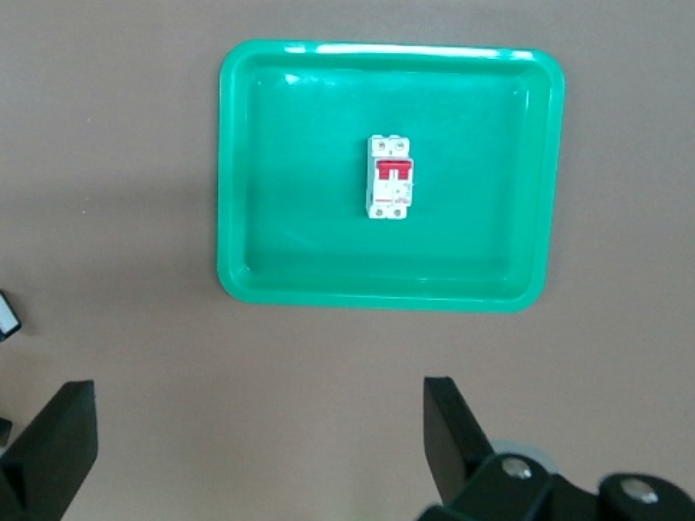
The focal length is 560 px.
Before the grasp: does the green tray near (476,111) fit within a 65 cm grip aperture?
Answer: Yes.
i need the depth for the green tray near (476,111)
No need to be exact. Tell me briefly.
Answer: It's roughly 56 cm from the lens.
